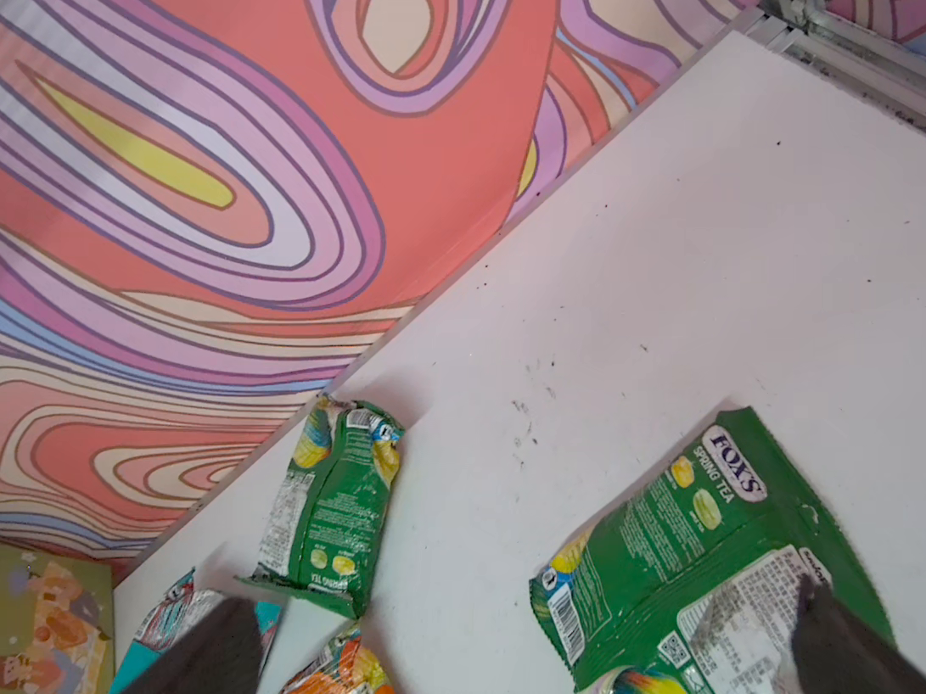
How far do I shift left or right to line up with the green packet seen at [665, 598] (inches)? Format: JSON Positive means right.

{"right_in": 2.7}

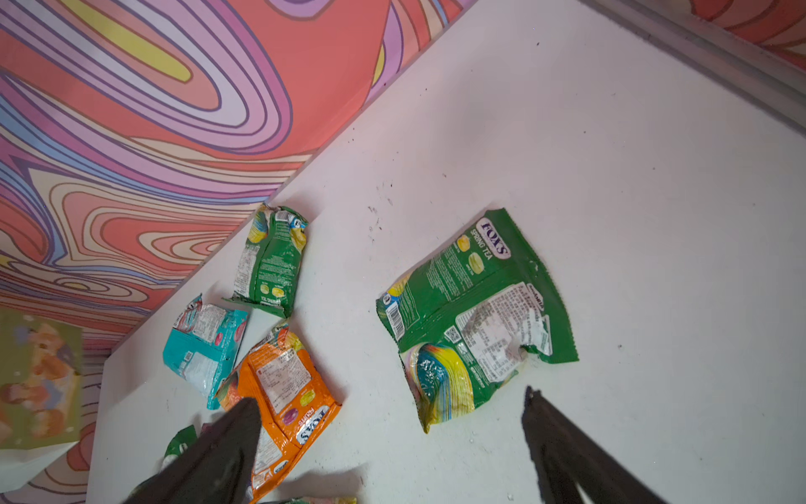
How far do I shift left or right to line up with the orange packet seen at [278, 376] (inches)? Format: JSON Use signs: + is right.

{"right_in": -5.3}

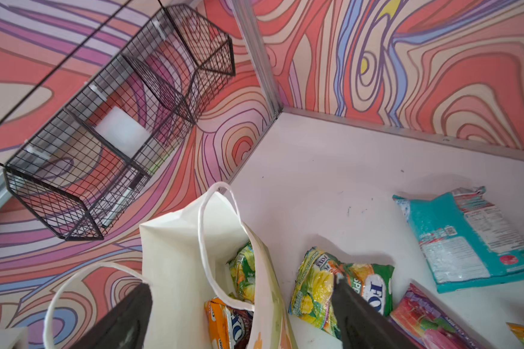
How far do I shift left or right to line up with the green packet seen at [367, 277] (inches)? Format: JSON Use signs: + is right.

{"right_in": 8.1}

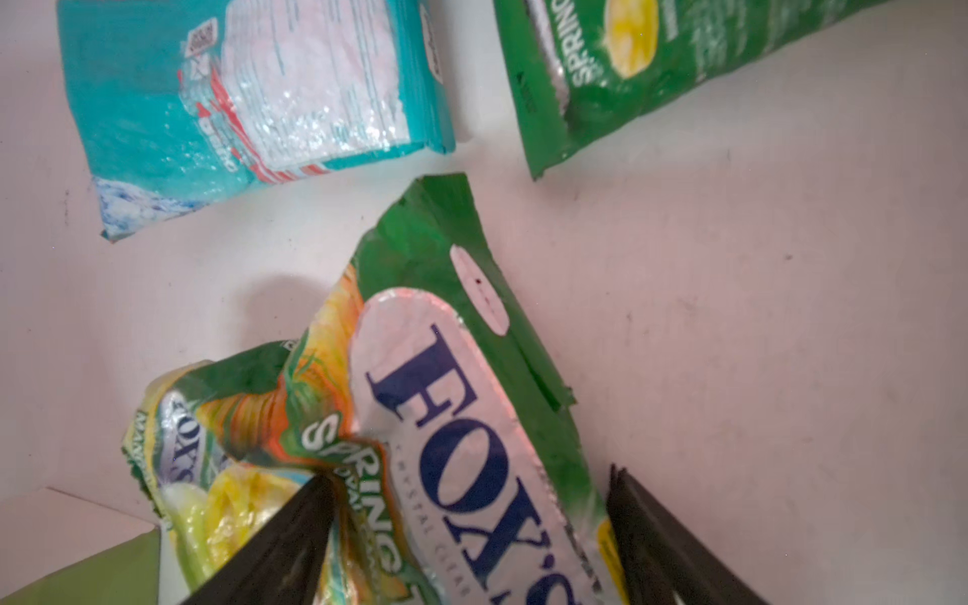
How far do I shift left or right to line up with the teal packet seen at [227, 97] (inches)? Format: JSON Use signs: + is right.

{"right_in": -3.1}

